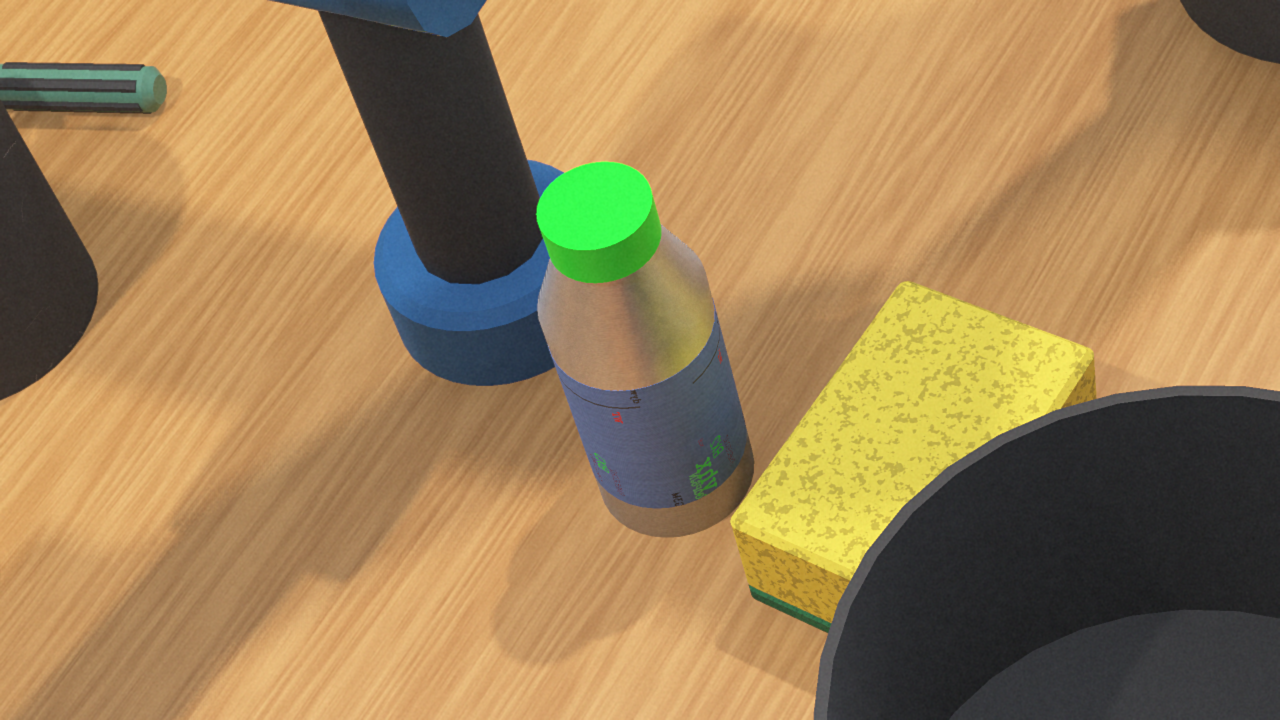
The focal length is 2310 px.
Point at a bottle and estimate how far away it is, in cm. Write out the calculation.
Pixel: (640, 355)
Endpoints: (558, 375), (718, 322)
Span in pixels = sqrt((718 - 558)**2 + (375 - 322)**2) = 169 px
True span ~ 4.5 cm
Depth = focal length * true span / span in pixels = 2310 * 4.5 / 169 = 61.5 cm
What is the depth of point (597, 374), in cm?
60.7
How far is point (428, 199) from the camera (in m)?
0.664
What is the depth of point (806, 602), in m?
0.626
